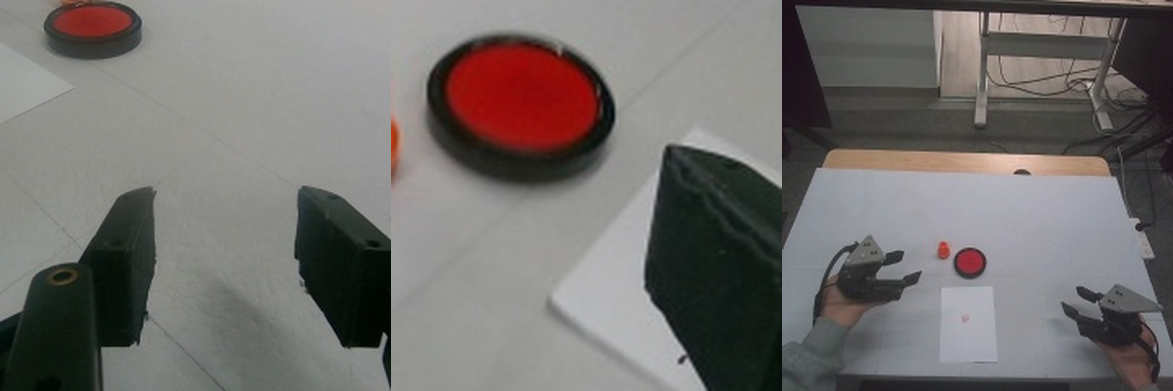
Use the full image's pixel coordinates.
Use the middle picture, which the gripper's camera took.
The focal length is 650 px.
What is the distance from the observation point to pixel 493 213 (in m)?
0.216

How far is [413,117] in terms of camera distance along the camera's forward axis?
0.235 metres

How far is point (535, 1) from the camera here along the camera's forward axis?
0.300 meters

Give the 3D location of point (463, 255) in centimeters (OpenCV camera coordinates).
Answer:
(-3.9, 1.9, 20.2)

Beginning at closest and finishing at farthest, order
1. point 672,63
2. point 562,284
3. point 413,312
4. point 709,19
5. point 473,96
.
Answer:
point 413,312, point 562,284, point 473,96, point 672,63, point 709,19

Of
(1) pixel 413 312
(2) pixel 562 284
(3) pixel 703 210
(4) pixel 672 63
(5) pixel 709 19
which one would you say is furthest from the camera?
(5) pixel 709 19

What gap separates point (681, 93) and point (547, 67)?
0.060 m

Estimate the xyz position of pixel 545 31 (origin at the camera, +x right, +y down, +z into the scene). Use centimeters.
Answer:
(-1.9, -7.0, 28.7)

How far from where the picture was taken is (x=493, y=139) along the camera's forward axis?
0.223 meters

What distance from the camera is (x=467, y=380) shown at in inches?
6.91

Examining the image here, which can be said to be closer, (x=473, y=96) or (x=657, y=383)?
(x=657, y=383)

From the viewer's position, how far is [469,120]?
0.225m

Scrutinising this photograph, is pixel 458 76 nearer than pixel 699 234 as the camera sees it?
No

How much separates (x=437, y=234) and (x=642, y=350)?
0.073 meters

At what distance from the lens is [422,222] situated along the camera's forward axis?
0.206 metres

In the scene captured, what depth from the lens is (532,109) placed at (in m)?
0.237

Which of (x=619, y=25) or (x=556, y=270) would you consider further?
(x=619, y=25)

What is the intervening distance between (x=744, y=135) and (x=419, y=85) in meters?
0.128

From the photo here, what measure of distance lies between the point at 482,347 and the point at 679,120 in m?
0.130

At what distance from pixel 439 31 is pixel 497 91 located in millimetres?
53

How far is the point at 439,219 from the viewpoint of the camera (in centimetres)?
20.9

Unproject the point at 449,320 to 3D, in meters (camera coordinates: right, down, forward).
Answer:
(-0.040, 0.037, 0.186)

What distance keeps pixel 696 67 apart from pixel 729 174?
0.640 ft
